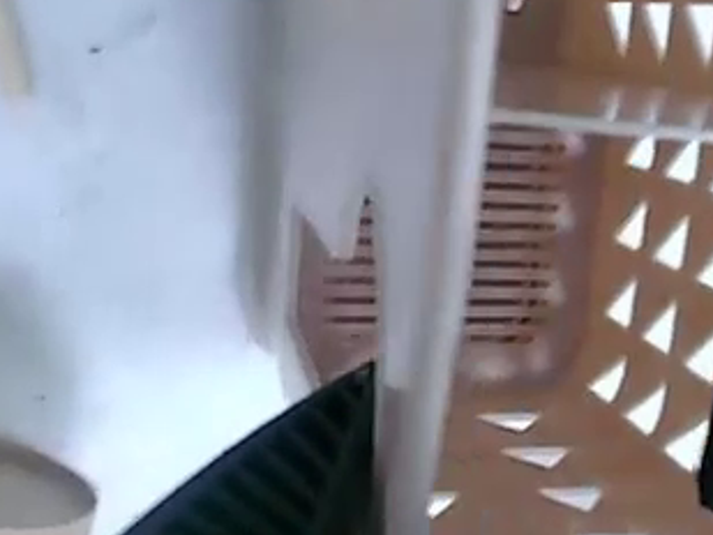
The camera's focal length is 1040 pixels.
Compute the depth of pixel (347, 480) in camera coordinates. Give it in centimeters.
roughly 11.3 centimeters
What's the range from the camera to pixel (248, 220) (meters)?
roughly 0.236 meters
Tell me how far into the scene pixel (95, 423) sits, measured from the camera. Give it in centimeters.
roughly 23.9 centimeters
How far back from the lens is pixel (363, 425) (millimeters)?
roughly 120 millimeters
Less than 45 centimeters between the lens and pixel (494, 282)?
yes
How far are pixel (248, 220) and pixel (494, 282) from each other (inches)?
roughly 2.4 inches
